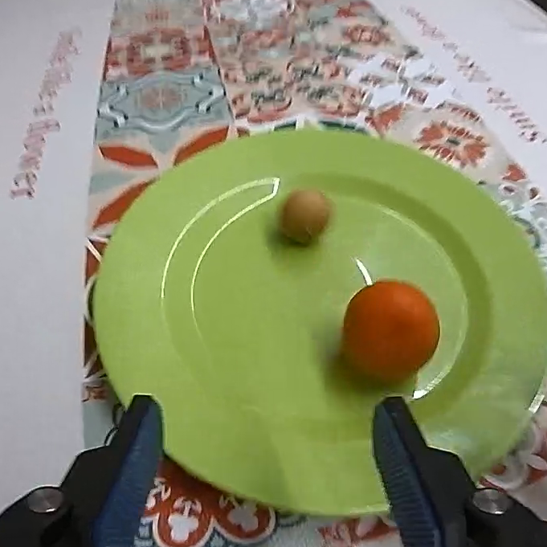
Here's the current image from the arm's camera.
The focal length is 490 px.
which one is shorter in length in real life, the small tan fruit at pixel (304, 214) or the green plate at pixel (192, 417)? The small tan fruit.
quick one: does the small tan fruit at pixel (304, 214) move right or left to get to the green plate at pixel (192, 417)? Left.
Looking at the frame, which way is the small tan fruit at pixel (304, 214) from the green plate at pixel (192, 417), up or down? Up.
